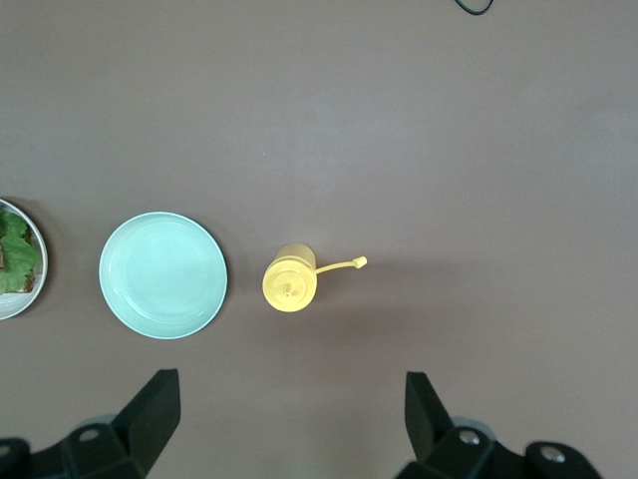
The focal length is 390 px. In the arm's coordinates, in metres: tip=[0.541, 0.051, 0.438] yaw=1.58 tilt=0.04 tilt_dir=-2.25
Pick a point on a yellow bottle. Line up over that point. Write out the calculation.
Yellow bottle: at (289, 284)
Where the gripper would land: (320, 253)
Offset right in the picture ≈ -0.031 m
Offset up in the picture ≈ -0.013 m
Picture right, in the arm's axes = (cos(yaw), sin(yaw)) = (cos(1.58), sin(1.58)) = (-0.009, 1.000)
Picture up, in the arm's axes = (-sin(yaw), cos(yaw)) = (-1.000, -0.009)
Move = offset right · picture right + offset up · picture up = -0.031 · (-0.009, 1.000) + (-0.013) · (-1.000, -0.009) = (0.013, -0.031) m
New position = tip + move = (0.541, 0.051) + (0.013, -0.031) = (0.554, 0.020) m
Length of the move = √(0.013² + (-0.031)²) = 0.034 m
Lined up before the move (within 0.02 m)? 0.034 ≥ 0.02, so no
